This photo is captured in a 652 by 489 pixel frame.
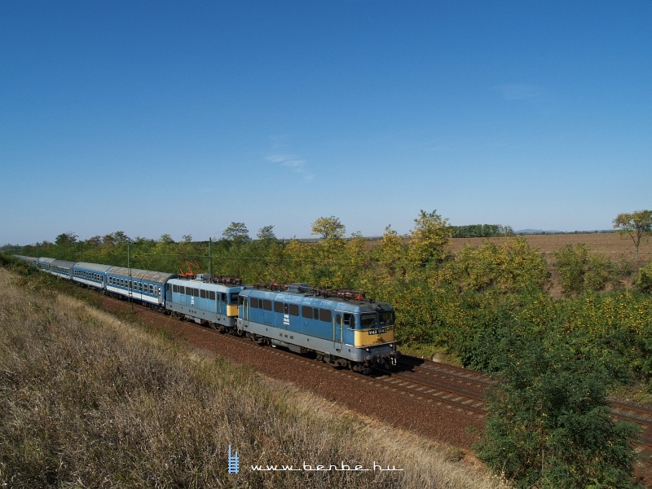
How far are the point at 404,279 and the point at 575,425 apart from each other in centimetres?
2247

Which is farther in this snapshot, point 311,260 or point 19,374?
point 311,260

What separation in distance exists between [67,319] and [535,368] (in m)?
13.8

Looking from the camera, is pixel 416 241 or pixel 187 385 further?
pixel 416 241

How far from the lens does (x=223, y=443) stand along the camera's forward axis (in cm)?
563

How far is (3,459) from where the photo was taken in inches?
209

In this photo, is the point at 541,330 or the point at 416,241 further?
the point at 416,241

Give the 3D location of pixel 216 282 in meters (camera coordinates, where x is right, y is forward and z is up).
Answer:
(-6.82, 27.02, -2.36)

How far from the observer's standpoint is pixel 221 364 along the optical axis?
39.5ft

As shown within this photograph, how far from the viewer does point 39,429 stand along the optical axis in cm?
604

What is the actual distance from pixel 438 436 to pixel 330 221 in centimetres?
3287

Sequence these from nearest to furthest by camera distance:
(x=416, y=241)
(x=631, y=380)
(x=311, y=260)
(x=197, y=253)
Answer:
(x=631, y=380) → (x=416, y=241) → (x=311, y=260) → (x=197, y=253)

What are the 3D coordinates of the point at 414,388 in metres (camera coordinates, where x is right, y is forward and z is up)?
(3.29, 16.14, -5.35)

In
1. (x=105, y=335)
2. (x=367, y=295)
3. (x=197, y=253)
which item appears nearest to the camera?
(x=105, y=335)

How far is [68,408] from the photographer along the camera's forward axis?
6754mm

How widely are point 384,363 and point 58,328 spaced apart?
11.6 metres

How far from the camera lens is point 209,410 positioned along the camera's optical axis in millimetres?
6641

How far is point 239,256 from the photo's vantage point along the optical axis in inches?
1738

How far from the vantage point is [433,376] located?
1761cm

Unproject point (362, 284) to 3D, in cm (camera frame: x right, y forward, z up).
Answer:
(228, 2734, -254)

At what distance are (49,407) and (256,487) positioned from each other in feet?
12.8

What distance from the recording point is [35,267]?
43875mm

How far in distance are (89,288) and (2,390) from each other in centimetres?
4626
